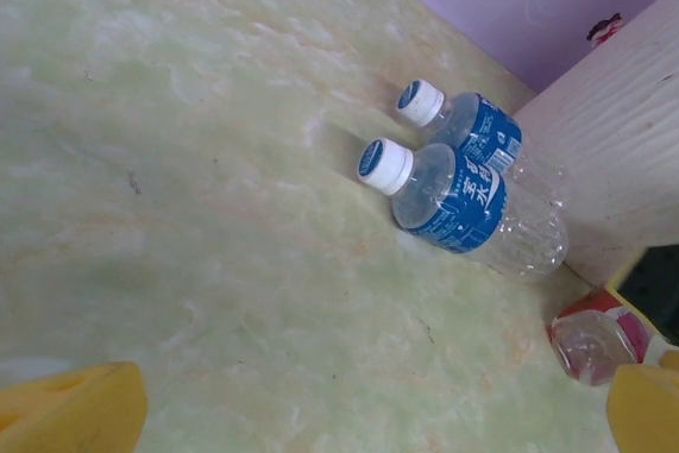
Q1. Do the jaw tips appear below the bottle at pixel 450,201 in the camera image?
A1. Yes.

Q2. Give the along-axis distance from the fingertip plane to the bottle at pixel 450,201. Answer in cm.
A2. The bottle at pixel 450,201 is 17.9 centimeters ahead.

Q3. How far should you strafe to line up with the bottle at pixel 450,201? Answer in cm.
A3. 4.3 centimeters to the right, roughly.

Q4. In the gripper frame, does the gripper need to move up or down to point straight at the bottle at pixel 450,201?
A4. Move the gripper down.

